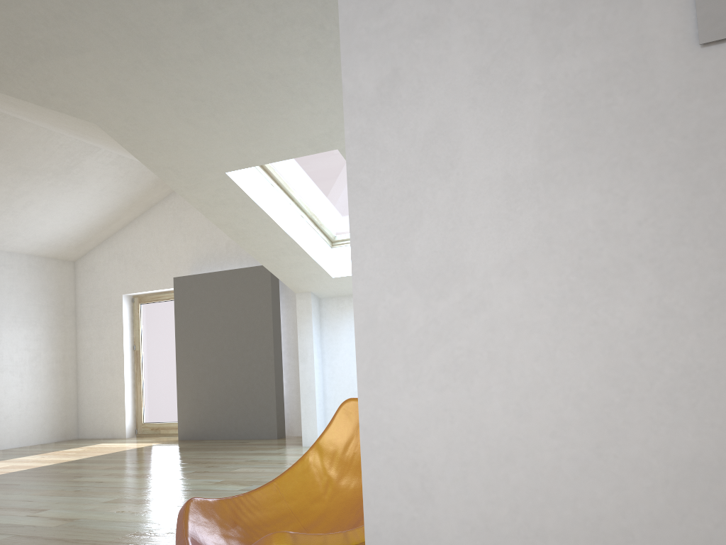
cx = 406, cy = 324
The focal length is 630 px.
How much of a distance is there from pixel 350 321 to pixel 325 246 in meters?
0.93

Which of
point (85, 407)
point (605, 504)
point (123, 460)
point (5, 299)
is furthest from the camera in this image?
point (85, 407)

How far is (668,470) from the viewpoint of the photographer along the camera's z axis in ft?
2.01

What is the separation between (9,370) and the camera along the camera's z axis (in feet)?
28.9

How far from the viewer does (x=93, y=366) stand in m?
9.69

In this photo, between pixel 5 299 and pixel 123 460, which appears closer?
pixel 123 460

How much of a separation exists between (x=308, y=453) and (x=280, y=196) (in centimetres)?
433

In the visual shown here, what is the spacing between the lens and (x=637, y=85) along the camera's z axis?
0.64 metres

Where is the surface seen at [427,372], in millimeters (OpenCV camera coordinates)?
(24, 54, 712)

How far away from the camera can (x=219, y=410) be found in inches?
328

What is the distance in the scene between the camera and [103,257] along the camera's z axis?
970cm

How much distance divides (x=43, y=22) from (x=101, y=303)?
6460 mm

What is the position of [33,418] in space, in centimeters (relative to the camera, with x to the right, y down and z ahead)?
(-539, 135, 909)

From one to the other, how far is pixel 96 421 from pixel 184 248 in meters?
3.04

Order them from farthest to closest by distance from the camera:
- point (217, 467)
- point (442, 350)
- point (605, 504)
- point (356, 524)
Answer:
point (217, 467)
point (356, 524)
point (442, 350)
point (605, 504)

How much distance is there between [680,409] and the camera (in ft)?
2.00

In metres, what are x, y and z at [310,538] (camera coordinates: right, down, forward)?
(-0.20, 0.45, 1.31)

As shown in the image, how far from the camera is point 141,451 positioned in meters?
7.42

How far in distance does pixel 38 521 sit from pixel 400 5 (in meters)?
4.14

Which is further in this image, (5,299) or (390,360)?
(5,299)

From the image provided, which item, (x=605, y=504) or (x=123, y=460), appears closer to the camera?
(x=605, y=504)

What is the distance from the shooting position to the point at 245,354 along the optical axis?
8219 mm

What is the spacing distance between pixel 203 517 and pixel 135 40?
135 inches
